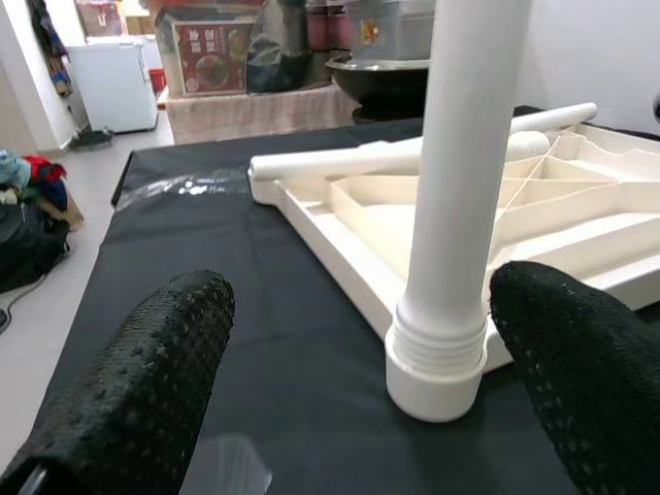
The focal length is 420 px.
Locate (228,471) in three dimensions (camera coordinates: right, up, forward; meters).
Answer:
(-0.050, -0.111, 0.201)

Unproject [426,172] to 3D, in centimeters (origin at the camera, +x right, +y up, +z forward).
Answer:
(3.9, 2.9, 17.4)

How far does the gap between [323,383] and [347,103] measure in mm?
1021

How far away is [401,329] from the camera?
209mm

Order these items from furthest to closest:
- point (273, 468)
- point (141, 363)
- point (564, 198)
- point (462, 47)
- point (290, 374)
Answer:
1. point (564, 198)
2. point (290, 374)
3. point (273, 468)
4. point (462, 47)
5. point (141, 363)

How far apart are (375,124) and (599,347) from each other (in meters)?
0.724

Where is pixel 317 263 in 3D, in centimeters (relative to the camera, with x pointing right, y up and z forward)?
(-1.3, -1.7, 35.5)

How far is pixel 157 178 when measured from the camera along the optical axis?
0.539 meters

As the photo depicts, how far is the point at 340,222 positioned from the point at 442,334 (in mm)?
215

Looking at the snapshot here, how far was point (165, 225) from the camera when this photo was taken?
42.4 cm

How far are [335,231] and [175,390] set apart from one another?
31.6 centimetres

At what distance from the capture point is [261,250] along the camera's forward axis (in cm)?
37.9

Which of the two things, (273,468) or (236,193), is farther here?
(236,193)

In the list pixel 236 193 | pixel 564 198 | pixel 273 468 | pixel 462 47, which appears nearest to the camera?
pixel 462 47

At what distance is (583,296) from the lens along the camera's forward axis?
0.249 ft

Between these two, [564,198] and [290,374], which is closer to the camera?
[290,374]

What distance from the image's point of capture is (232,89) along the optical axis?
3.622 ft

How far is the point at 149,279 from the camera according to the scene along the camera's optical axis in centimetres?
34.3

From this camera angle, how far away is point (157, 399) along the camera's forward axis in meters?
0.063

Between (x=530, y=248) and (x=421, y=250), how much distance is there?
205mm

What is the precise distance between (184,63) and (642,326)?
1166 mm

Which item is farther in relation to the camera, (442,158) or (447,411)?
(447,411)

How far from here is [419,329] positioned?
0.200 m
